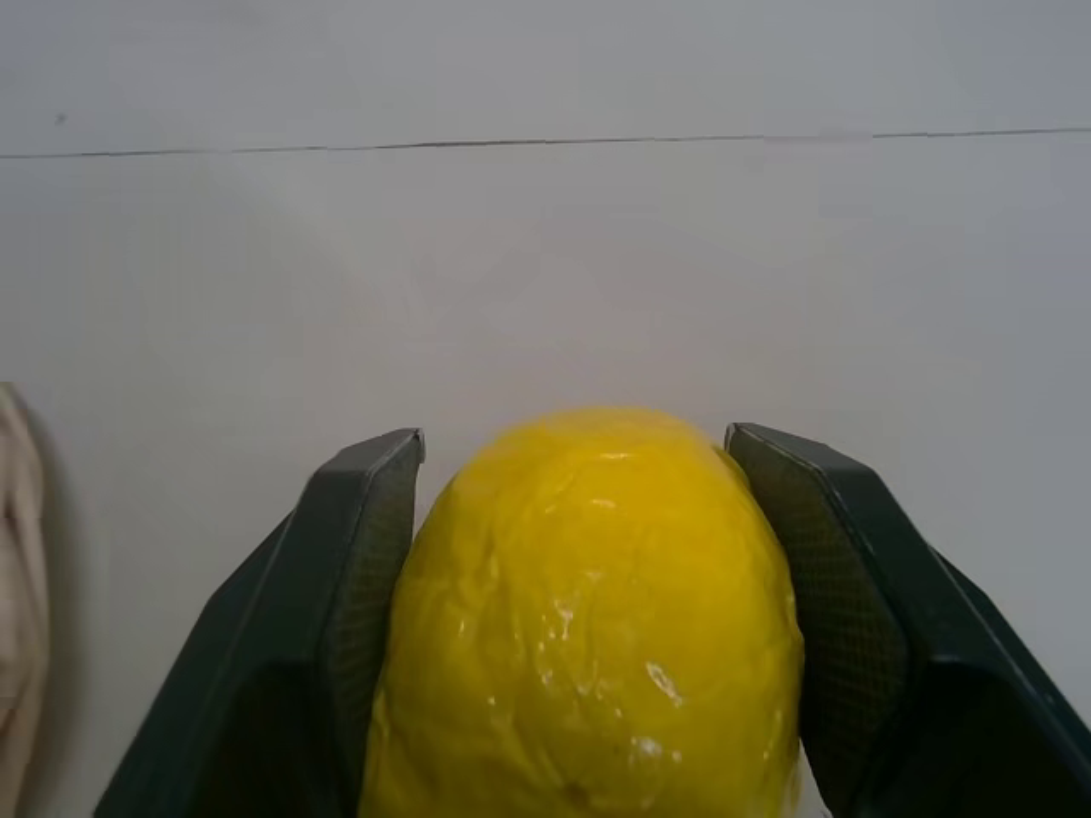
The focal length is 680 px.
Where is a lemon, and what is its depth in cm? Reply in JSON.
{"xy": [597, 643], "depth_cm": 6.1}
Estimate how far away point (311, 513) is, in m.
0.067
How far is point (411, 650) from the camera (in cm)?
6.5
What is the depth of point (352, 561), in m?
0.062
